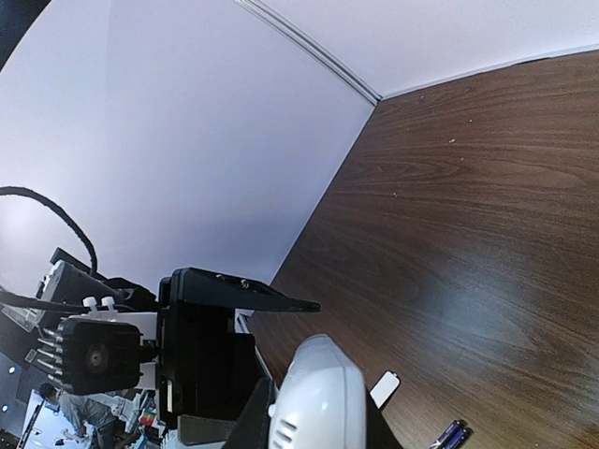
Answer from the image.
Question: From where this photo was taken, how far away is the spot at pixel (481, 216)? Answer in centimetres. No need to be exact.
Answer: Around 37 cm.

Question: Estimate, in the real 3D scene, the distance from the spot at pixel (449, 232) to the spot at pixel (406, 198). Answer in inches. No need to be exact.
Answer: Around 5 in.

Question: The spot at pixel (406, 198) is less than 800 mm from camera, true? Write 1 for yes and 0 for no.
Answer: 1

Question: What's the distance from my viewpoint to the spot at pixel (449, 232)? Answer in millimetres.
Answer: Around 401 mm.

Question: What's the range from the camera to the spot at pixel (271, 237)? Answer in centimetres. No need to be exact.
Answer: Around 82 cm.

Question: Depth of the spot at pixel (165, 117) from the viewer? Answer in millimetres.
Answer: Around 691 mm.

